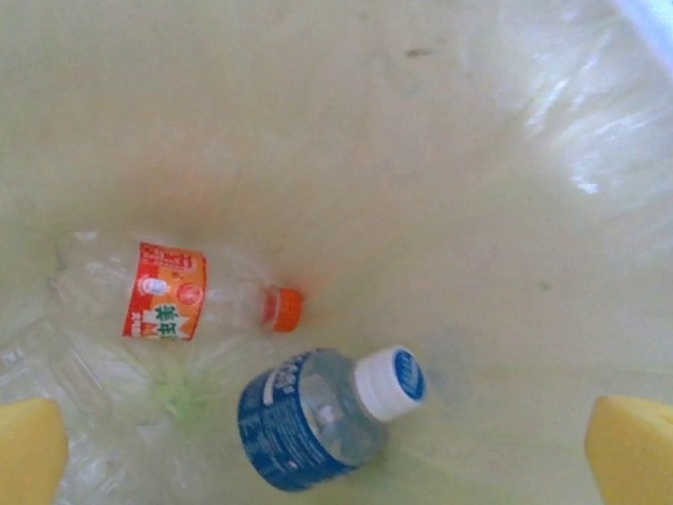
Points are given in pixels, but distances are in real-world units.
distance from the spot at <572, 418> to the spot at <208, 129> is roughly 17.9 centimeters
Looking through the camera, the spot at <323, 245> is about 29.0 centimeters away.
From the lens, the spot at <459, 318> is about 22.6 centimeters away.
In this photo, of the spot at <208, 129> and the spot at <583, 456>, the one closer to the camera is the spot at <583, 456>.
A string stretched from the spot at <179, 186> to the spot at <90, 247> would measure 7.4 centimeters.
